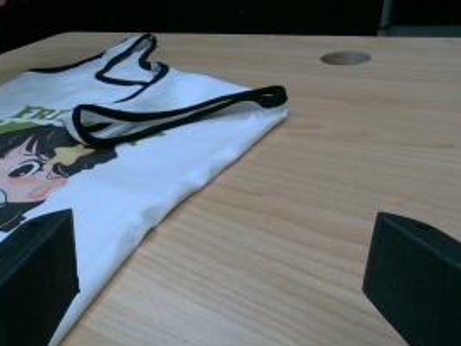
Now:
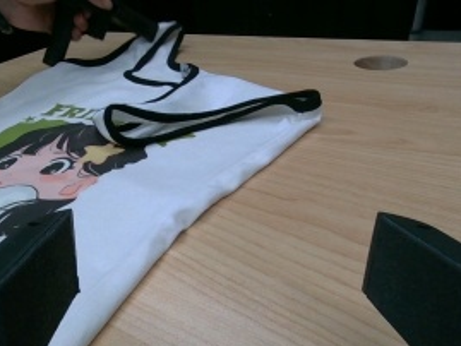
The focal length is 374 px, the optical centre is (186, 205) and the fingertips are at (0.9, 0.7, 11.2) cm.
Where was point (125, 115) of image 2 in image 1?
[94, 115]
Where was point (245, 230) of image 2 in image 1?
[213, 225]
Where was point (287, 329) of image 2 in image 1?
[253, 320]
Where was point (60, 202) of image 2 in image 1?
[30, 205]
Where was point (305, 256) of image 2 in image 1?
[271, 248]
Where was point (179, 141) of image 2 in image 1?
[149, 139]
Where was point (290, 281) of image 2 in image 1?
[257, 274]
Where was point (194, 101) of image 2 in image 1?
[164, 100]
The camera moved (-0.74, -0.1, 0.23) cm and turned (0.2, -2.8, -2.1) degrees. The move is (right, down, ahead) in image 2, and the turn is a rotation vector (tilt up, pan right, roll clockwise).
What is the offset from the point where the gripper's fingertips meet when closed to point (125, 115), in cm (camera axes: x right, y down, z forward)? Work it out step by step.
Match in image 1: (94, 115)
Lens distortion: small
Without the rotation = (94, 115) rotated by (-0.2, 2.8, 2.1) degrees = (117, 114)
Shift in x = 117 - 125 = -8 px, too small to triangulate
Depth ≈ 30.1 cm
Right of the camera = (x - centre x) × depth / focal length = (125 - 186) × 30.1 / 374 = -4.9 cm
Down from the camera = (y - centre y) × depth / focal length = (115 - 205) × 30.1 / 374 = -7.2 cm
Offset = (right, down, depth) - fingertips = (-4.9, -7.2, 30.1) - (0.9, 0.7, 11.2) = (-5.8, -7.9, 18.9) cm
Would the fingertips close on that exact spot? no
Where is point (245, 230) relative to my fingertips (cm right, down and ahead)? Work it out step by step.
Match in image 1: (213, 225)
Lens distortion: small
Without the rotation = (213, 225) rotated by (-0.2, 2.8, 2.1) degrees = (231, 228)
Shift in x = 231 - 245 = -14 px
Pixels from centre = 231 - 186 = 45 px
Depth = (focal length × move right - pixels from centre × move ahead) / shift = (374 × (-0.74) - 45 × 0.23) / (-14) = (-276.76 - 10.35) / (-14) = -287.11 / (-14) = 20.5 cm
Right of the camera = (x - centre x) × depth / focal length = (245 - 186) × 20.5 / 374 = 3.2 cm
Down from the camera = (y - centre y) × depth / focal length = (230 - 205) × 20.5 / 374 = 1.4 cm
Offset = (right, down, depth) - fingertips = (3.2, 1.4, 20.5) - (0.9, 0.7, 11.2) = (2.3, 0.7, 9.3) cm
Would the fingertips close on that exact spot? no
